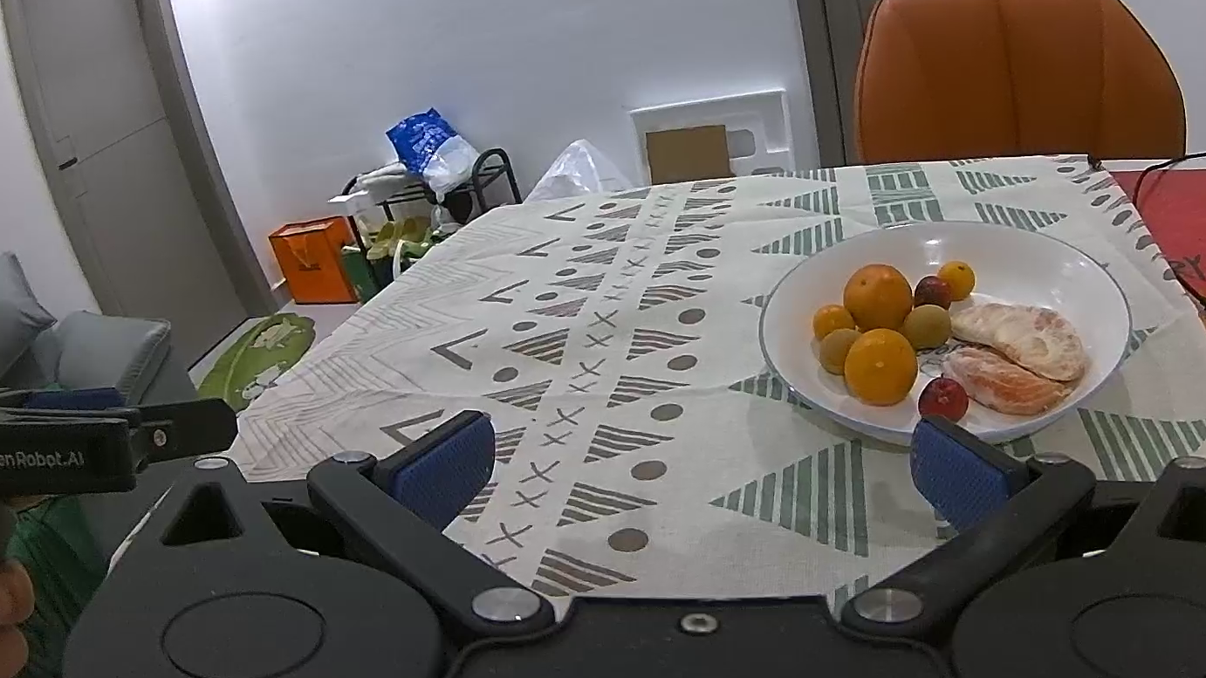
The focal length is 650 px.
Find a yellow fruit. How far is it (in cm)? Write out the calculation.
Location: (881, 364)
Edge pixels: (880, 329), (880, 405)
Apparent span = 405 − 329 = 76 px
Physical span ≈ 3.9 cm
Distance = focal length × physical span / apparent span = 650 × 3.9 / 76 = 33.4 cm
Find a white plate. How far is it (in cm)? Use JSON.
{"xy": [1017, 265], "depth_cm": 37.9}
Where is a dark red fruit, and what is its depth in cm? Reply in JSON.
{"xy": [944, 395], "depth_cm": 29.7}
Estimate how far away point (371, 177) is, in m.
2.04
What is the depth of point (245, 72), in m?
2.19
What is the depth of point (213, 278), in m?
2.32
